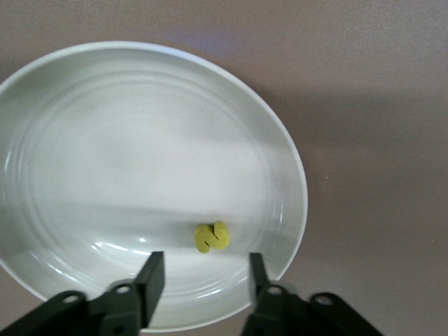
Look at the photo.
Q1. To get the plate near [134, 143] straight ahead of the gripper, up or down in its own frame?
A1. Move the gripper up.

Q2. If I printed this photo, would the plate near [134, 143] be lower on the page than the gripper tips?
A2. No.

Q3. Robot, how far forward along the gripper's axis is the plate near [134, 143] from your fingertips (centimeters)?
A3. Around 1.1 cm forward.

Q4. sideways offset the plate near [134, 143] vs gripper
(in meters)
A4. Looks like 0.045 m to the left.

